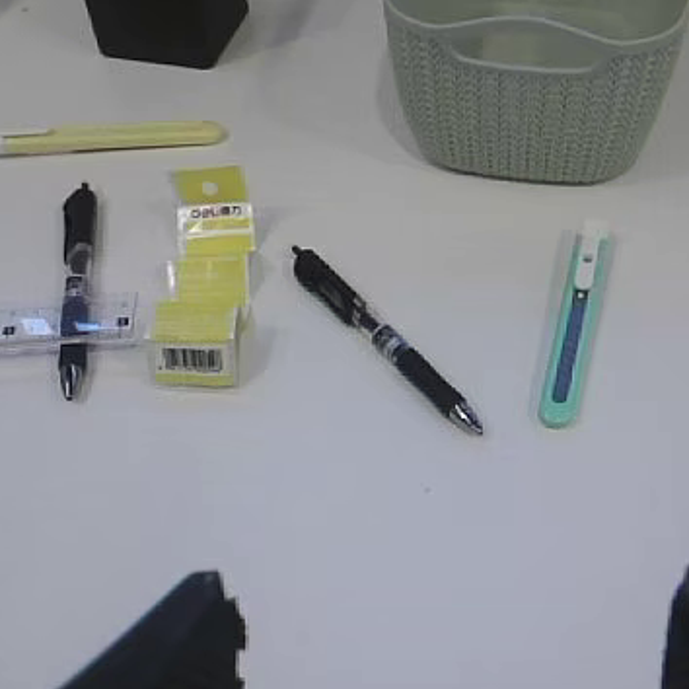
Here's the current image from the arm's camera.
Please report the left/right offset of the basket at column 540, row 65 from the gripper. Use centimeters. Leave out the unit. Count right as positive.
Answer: +5.2
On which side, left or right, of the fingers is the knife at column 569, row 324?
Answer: right
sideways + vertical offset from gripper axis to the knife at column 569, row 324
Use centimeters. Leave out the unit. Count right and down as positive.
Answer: +6.3, +8.0
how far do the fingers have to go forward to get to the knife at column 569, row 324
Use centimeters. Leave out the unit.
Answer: 31.6
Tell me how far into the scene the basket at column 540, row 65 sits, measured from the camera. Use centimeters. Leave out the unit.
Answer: 45.2
